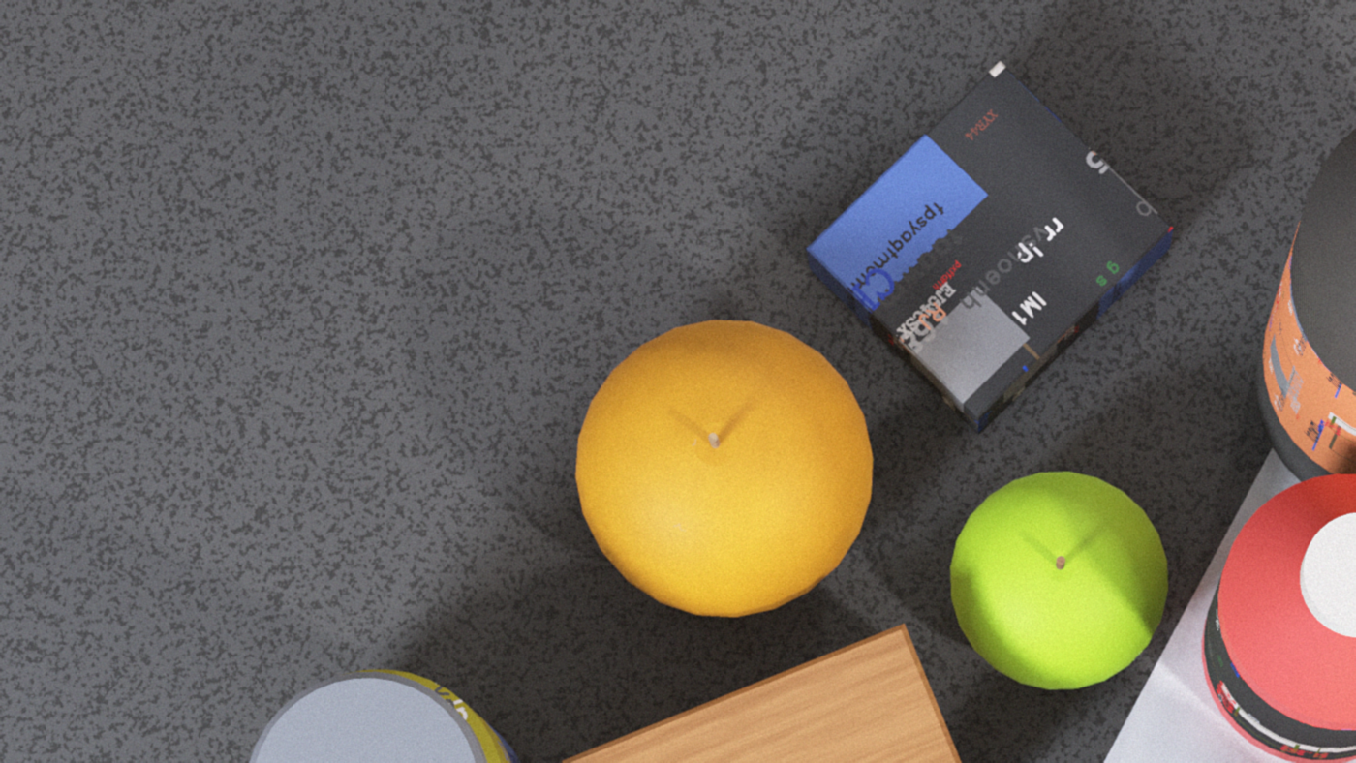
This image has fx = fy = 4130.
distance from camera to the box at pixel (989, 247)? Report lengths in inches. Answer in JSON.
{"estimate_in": 46.9}

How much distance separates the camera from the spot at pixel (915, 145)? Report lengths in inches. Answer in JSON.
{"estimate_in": 47.2}

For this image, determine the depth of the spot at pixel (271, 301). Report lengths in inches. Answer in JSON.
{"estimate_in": 48.6}

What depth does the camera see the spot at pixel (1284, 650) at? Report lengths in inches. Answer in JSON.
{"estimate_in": 42.0}

